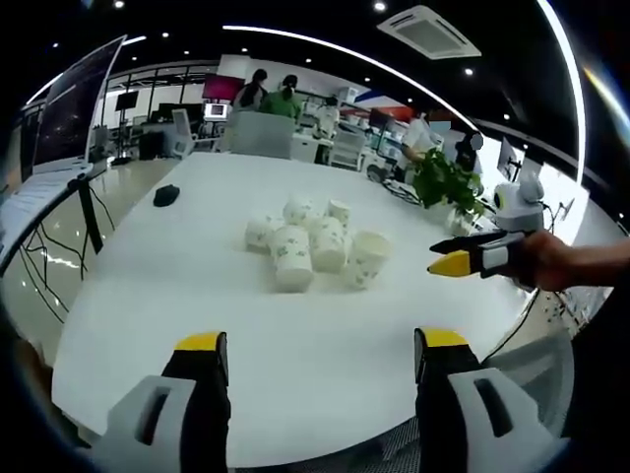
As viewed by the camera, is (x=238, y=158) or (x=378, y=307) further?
(x=238, y=158)

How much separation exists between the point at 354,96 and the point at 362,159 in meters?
2.45

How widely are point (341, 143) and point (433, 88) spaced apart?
3.06 metres

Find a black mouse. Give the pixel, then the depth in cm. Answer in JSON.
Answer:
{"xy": [165, 195], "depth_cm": 42.0}

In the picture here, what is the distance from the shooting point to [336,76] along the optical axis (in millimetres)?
3930

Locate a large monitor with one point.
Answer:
(68,108)

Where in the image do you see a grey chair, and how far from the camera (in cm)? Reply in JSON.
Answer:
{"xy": [261, 131], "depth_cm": 138.6}

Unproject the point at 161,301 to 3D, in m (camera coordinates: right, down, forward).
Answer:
(-0.227, 0.094, 0.222)

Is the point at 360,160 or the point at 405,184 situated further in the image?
the point at 360,160

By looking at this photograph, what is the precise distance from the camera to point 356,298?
1.101 ft

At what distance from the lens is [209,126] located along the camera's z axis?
2.31 metres

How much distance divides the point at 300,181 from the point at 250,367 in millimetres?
721

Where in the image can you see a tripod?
(121,128)

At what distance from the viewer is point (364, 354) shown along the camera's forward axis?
9.56 inches

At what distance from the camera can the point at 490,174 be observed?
382.3cm

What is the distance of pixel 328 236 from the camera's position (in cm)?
37.1

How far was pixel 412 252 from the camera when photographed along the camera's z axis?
52.5 centimetres

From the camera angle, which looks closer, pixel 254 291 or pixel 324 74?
pixel 254 291

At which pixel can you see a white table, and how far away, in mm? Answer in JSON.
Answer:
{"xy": [167, 296], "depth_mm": 233}

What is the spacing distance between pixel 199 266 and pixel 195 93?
5.07 meters

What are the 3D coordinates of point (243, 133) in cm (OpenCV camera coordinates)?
(-57.2, -75.7, 134.2)

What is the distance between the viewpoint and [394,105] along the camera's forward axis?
475.8cm

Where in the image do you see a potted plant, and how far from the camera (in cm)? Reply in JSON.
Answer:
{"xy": [445, 177], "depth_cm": 68.6}
